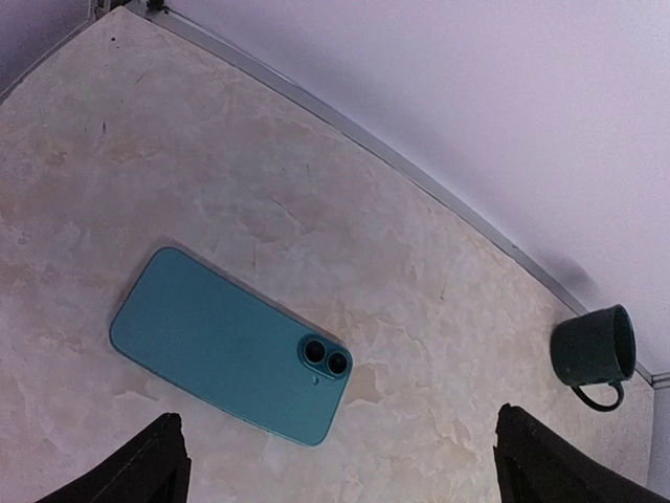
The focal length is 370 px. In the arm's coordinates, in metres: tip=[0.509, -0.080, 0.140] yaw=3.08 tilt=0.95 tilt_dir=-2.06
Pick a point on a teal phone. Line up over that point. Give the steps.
Teal phone: at (186, 324)
Spot straight below the gripper: (233, 412)
Error right in the picture ≈ -0.030 m
Error up in the picture ≈ 0.050 m
Picture right, in the arm's axes = (cos(yaw), sin(yaw)) = (cos(3.08), sin(3.08)) = (-0.998, 0.062)
Picture up, in the arm's axes = (-sin(yaw), cos(yaw)) = (-0.062, -0.998)
Move = error right · picture right + error up · picture up = -0.030 · (-0.998, 0.062) + 0.050 · (-0.062, -0.998) = (0.027, -0.052) m
Goal = tip + move = (0.509, -0.080) + (0.027, -0.052) = (0.536, -0.132) m
Distance to move = √(0.027² + (-0.052)²) = 0.059 m
Lined up to begin with (within 0.02 m)? 0.059 ≥ 0.02, so no
